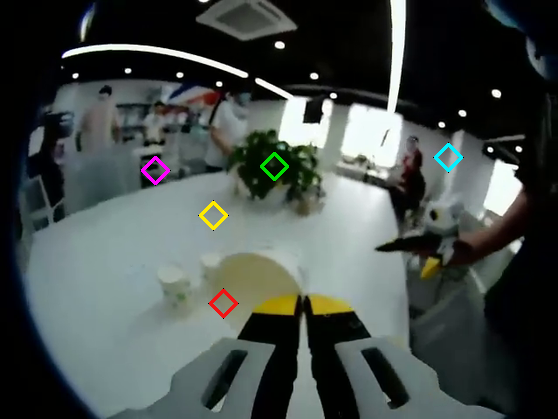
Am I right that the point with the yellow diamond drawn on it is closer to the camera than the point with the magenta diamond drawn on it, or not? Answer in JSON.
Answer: {"result": true}
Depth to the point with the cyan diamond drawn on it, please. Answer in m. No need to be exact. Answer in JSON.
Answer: {"result_m": 3.38}
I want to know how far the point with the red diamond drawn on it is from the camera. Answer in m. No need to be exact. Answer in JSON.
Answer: {"result_m": 0.12}
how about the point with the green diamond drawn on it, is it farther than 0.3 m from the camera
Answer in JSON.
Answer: {"result": true}
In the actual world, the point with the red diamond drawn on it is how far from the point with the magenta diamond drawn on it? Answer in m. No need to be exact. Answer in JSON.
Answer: {"result_m": 2.46}
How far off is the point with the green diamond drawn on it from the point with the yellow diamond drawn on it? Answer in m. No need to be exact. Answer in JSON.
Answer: {"result_m": 0.28}
